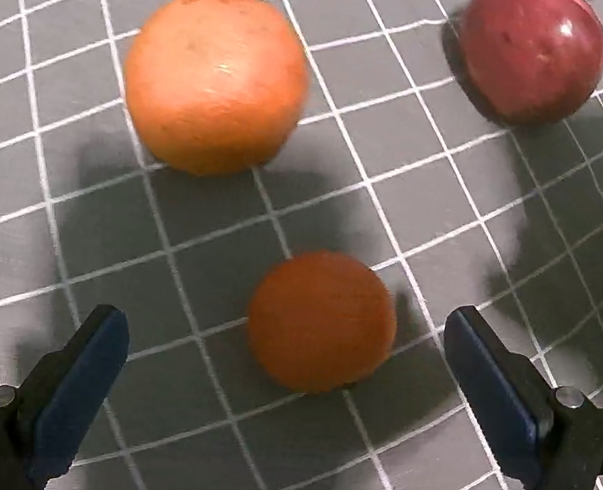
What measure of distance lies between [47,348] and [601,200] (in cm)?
25.9

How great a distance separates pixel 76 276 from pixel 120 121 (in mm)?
64

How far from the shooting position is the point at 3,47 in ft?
0.468

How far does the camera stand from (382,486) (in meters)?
0.137

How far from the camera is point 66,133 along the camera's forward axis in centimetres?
14.7

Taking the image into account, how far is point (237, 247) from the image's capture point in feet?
0.502

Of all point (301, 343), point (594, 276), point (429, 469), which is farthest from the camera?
point (594, 276)

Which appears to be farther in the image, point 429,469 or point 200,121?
point 429,469

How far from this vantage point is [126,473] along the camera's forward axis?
0.126 meters

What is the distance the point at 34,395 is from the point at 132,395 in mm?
68

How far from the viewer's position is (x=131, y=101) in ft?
0.387

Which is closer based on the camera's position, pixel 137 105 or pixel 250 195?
pixel 137 105

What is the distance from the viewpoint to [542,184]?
0.577ft

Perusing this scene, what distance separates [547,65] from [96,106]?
0.600 feet

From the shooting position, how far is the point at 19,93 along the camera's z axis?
0.474ft

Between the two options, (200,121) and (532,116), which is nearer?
(200,121)

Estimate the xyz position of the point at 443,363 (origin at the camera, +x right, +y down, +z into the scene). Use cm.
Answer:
(5.5, 4.7, 15.3)

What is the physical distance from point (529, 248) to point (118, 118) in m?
0.184

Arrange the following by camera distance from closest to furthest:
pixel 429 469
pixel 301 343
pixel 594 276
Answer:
pixel 301 343 → pixel 429 469 → pixel 594 276

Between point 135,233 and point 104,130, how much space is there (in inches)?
1.77

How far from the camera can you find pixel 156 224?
0.149 meters

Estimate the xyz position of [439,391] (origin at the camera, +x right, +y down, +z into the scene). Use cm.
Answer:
(5.3, 5.7, 14.9)

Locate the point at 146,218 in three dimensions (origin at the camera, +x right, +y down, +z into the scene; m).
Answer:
(-0.057, -0.009, 0.149)
